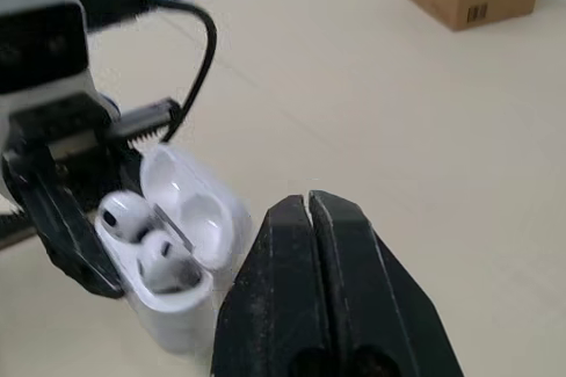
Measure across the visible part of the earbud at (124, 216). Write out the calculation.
Physical span ≈ 1.6 cm
Endpoints: (109, 232), (143, 198)
Span in pixels = sqrt((143 - 109)^2 + (232 - 198)^2) = 48 px
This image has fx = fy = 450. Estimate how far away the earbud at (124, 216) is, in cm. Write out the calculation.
Distance from the camera = focal length * physical span / span in pixels = 450 * 1.6 / 48 = 15.0 cm
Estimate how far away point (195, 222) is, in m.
0.148
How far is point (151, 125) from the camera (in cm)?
22.7
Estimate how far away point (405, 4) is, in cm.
63.7
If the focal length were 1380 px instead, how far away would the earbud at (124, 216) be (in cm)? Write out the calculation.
Distance from the camera = focal length * physical span / span in pixels = 1380 * 1.6 / 48 = 46.0 cm
